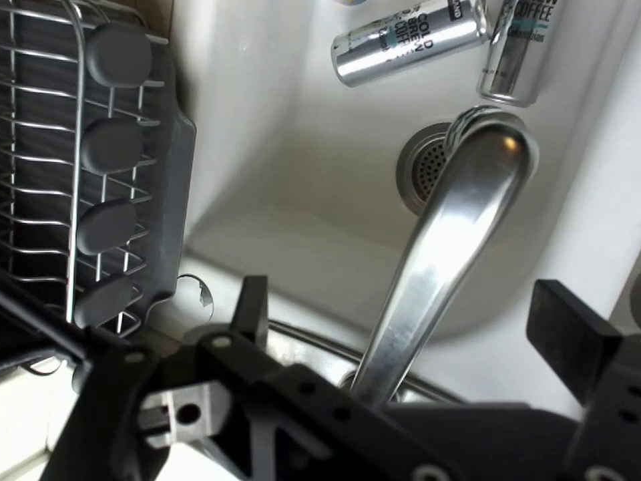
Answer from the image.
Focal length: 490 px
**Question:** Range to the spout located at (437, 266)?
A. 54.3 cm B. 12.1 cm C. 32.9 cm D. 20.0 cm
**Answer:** D

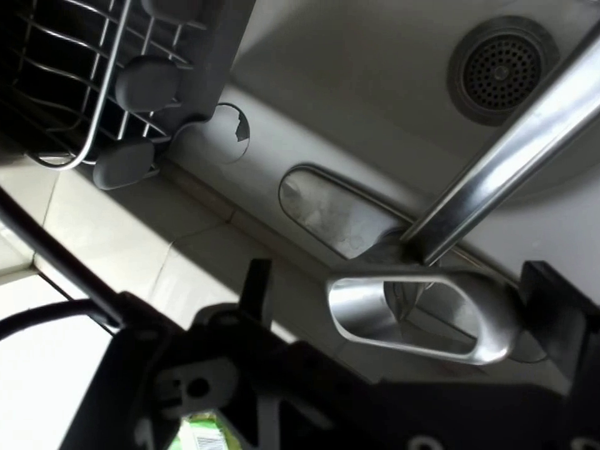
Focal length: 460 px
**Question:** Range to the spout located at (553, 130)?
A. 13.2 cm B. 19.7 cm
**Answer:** B

